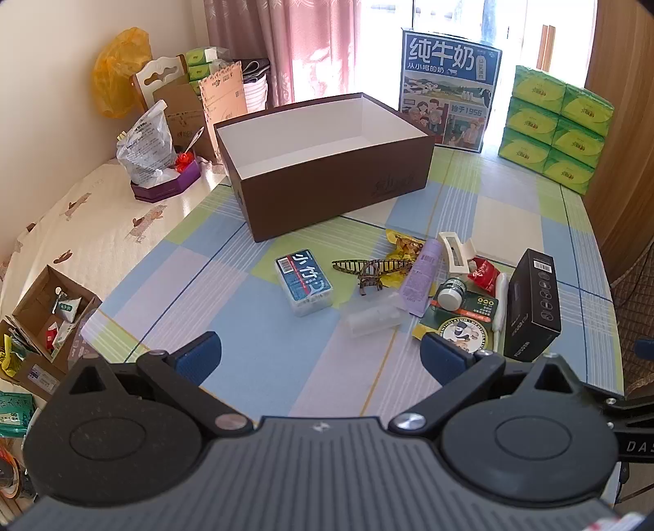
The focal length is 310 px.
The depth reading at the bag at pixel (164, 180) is 104 cm.
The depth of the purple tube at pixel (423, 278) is 39 cm.
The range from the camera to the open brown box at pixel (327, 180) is 45 cm.
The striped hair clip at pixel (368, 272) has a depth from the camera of 42 cm.
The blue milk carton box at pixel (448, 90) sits 56 cm from the camera.
